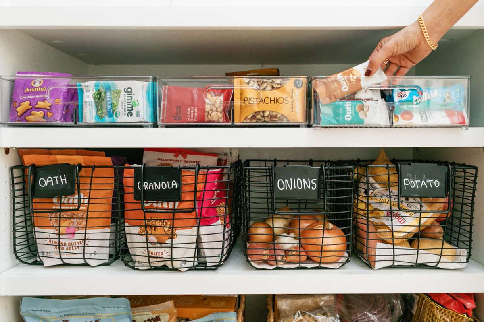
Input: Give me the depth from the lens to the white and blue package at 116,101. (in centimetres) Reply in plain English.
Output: The estimated depth of the white and blue package at 116,101 from the camera is 72.6 centimetres.
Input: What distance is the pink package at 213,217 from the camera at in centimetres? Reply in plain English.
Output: The pink package at 213,217 lies at roughly 73.0 centimetres from the camera.
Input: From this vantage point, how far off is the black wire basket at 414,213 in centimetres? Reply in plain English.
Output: Relative to the camera, the black wire basket at 414,213 sits at a depth of 74.6 centimetres.
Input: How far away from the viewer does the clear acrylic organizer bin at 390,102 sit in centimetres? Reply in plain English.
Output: Seen from the camera, the clear acrylic organizer bin at 390,102 lies at a depth of 71.3 centimetres.
